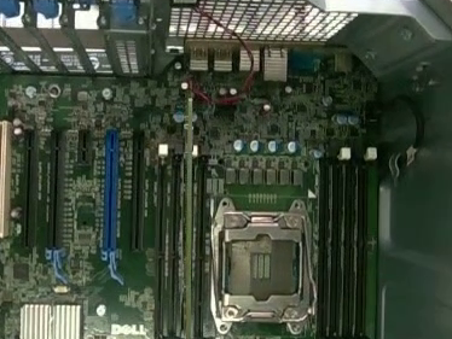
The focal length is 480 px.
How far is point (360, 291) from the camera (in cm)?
36.5
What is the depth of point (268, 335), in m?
0.36
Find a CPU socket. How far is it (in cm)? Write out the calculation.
Location: (262, 267)
Endpoints: (262, 211), (262, 322)
Size in the image = 322 - 211 = 111 px
True size ≈ 8.4 cm
Depth = focal length * true size / size in the image = 480 * 8.4 / 111 = 36.3 cm
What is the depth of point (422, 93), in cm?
31.1
